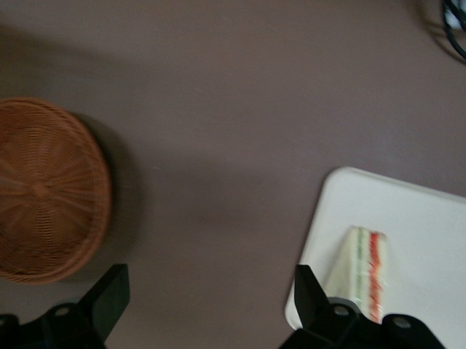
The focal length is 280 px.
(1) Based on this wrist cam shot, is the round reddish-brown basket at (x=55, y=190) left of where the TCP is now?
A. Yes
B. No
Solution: A
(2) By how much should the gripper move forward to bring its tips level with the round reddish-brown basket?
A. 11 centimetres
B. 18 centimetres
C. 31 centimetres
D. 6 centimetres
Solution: C
